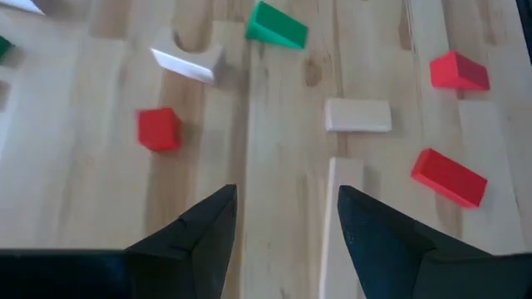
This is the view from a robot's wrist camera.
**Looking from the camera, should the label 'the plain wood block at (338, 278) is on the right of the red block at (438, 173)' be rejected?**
Yes.

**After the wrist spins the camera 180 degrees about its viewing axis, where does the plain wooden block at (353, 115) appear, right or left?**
Left.

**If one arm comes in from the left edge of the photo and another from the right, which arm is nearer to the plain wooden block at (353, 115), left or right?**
Right.

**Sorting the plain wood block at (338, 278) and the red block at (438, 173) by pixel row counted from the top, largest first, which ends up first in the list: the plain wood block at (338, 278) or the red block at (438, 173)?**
The plain wood block.

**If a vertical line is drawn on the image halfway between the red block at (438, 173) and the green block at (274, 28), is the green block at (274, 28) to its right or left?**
Left.

